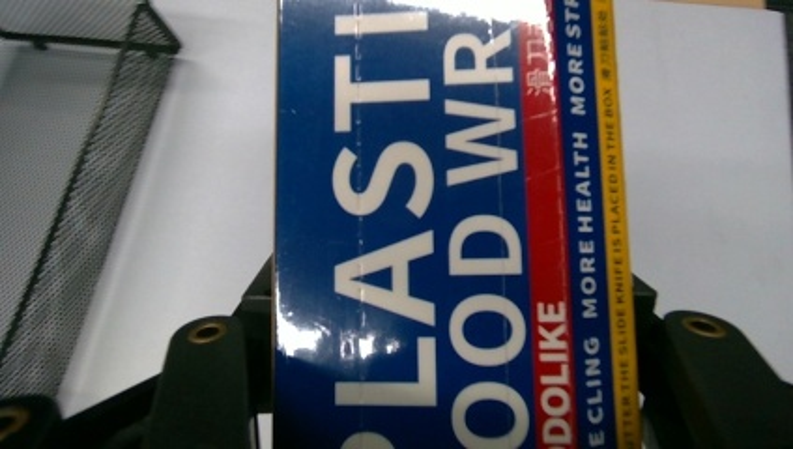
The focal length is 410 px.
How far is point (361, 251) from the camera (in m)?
0.07
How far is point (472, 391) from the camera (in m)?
0.07
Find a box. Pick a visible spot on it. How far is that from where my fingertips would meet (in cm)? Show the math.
Where the fingertips would meet: at (428, 248), depth ≈ 11.2 cm
Box: at (455, 305), depth ≈ 6.9 cm
Ahead = object depth − fingertip depth = 6.9 − 11.2 = -4.3 cm
Right of the fingertips ≈ 0.1 cm
Down from the fingertips ≈ 0.7 cm
Total distance = √(ahead² + right² + down²) = √((-4.3)² + 0.1² + 0.7²) = 4.4 cm
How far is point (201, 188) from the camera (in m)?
0.31
